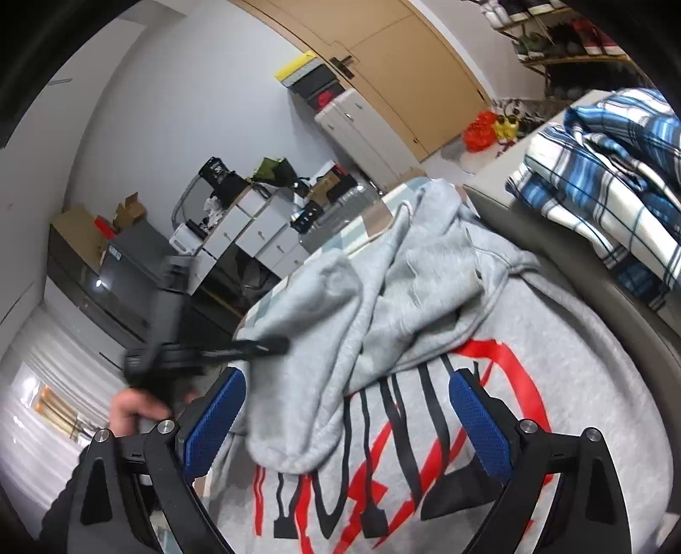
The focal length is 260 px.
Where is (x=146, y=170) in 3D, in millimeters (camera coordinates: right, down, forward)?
(-1609, -991, 1464)

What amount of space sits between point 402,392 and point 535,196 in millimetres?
191

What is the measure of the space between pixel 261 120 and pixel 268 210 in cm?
72.2

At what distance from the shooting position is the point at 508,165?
21.2 cm

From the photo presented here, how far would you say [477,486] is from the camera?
112mm

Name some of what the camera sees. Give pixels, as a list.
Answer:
- folded plaid shirt (605, 179)

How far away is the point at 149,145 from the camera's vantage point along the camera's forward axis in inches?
53.13

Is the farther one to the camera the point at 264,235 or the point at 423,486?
the point at 264,235

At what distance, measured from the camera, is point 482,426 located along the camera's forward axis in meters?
0.075

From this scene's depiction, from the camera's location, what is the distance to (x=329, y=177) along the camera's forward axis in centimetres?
133.1

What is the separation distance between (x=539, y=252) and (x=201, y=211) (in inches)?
81.29

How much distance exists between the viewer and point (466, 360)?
18.4cm

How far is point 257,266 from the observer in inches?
68.62

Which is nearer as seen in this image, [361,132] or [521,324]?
[521,324]

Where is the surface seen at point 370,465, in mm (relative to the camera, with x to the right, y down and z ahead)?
(19, 140, 181)

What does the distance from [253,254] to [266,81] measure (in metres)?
1.201

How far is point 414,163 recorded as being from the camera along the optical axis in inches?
50.07

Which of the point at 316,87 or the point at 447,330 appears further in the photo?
the point at 316,87
